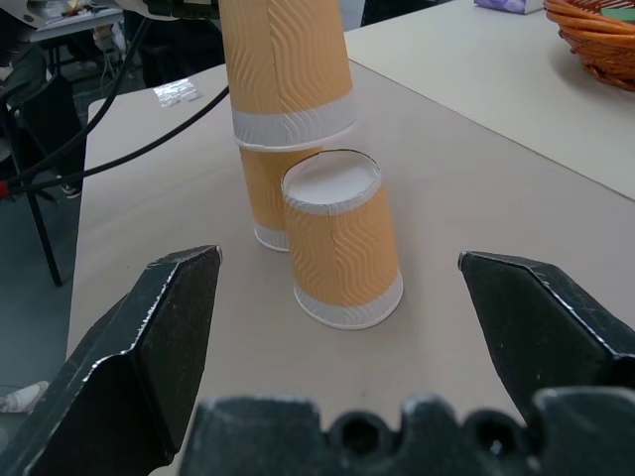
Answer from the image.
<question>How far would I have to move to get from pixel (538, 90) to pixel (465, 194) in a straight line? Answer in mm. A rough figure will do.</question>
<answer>about 219 millimetres</answer>
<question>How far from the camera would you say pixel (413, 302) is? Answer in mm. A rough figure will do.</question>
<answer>about 239 millimetres</answer>
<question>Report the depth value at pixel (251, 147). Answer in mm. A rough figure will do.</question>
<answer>about 215 millimetres</answer>
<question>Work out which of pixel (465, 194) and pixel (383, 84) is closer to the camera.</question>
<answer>pixel (465, 194)</answer>
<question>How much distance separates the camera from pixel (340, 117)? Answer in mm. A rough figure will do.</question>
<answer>about 204 millimetres</answer>
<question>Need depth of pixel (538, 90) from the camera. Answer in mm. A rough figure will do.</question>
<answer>about 431 millimetres</answer>
